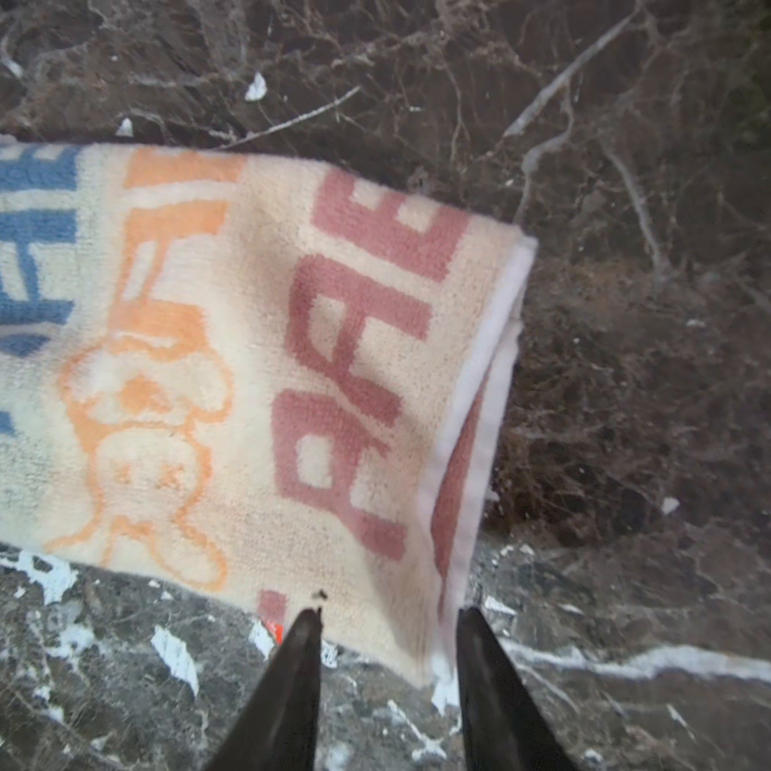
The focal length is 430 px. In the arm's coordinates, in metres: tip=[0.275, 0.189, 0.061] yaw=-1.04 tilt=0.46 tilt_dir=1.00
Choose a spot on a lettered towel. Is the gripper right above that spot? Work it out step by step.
Lettered towel: pixel (160, 362)
Where the gripper would land: (399, 579)
Gap right in the picture ≈ -0.068 m
Gap up in the picture ≈ 0.055 m
Picture right, in the arm's axes = (cos(yaw), sin(yaw)) = (cos(-1.04), sin(-1.04)) = (0.506, -0.862)
Picture up, in the arm's axes = (-sin(yaw), cos(yaw)) = (0.862, 0.506)
Move = gap right * picture right + gap up * picture up = -0.068 * (0.506, -0.862) + 0.055 * (0.862, 0.506) = (0.013, 0.086) m
Goal = tip + move = (0.275, 0.189) + (0.013, 0.086) = (0.288, 0.275) m
Distance to move = sqrt(0.013^2 + 0.086^2) = 0.087 m
Lined up (within 0.02 m)? 0.087 >= 0.02, so no
